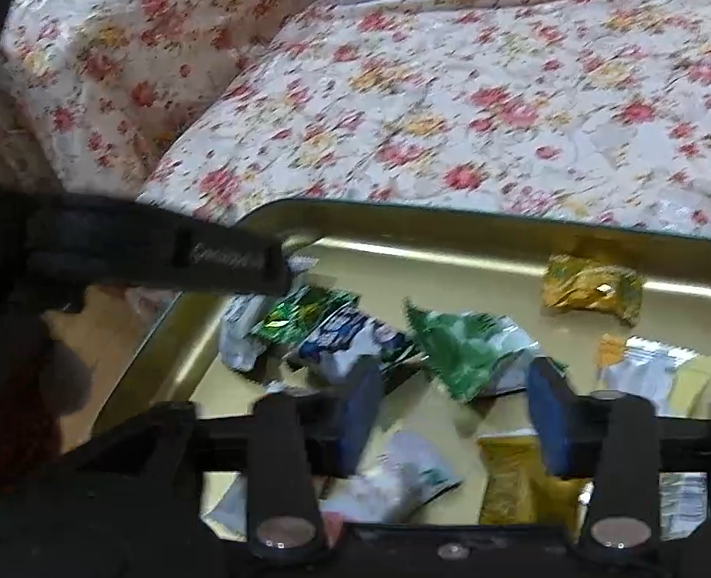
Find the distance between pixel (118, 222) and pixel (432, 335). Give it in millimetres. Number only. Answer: 167
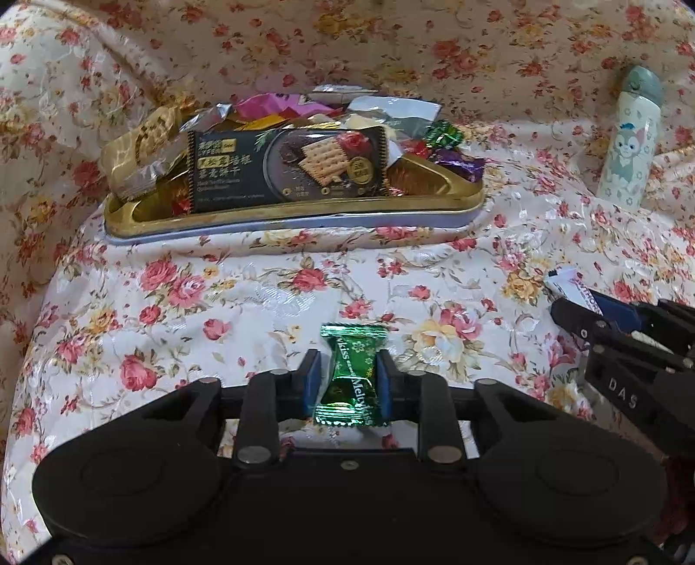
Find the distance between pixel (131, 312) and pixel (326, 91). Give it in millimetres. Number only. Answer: 251
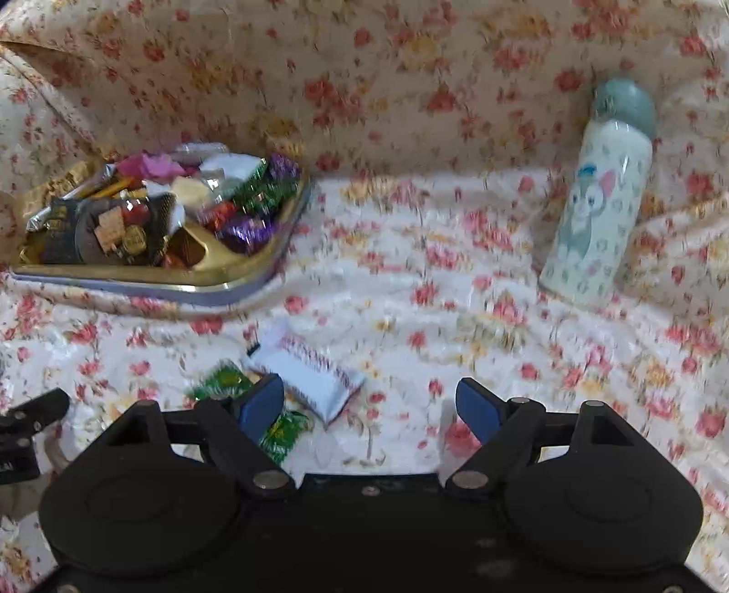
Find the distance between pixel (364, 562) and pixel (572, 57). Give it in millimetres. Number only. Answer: 320
